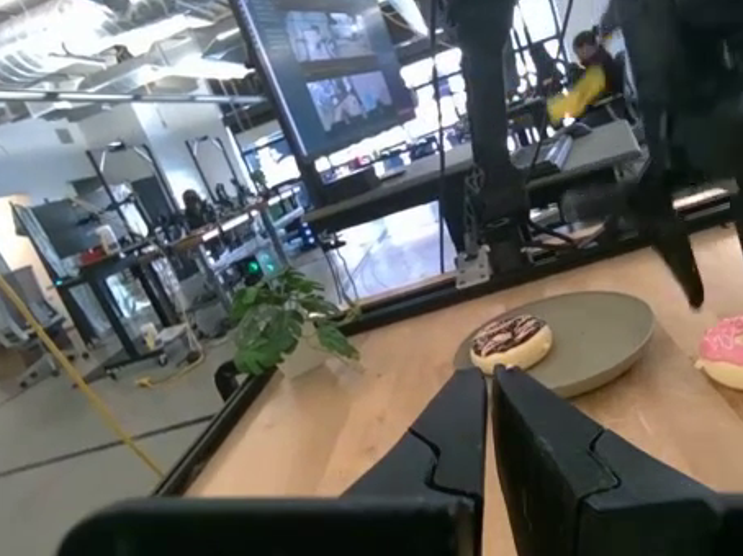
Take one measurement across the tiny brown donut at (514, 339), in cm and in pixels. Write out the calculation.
Real size ~ 8.1 cm
Edge pixels: (471, 348), (552, 338)
Apparent size = sqrt((552 - 471)**2 + (348 - 338)**2) = 82 px
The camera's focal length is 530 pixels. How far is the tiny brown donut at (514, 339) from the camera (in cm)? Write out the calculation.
Depth = focal length * real size / apparent size = 530 * 8.1 / 82 = 52.4 cm
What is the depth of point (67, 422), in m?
3.247
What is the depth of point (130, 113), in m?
4.323
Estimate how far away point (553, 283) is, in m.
0.705
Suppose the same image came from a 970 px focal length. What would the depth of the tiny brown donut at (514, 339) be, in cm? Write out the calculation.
Depth = focal length * real size / apparent size = 970 * 8.1 / 82 = 95.8 cm
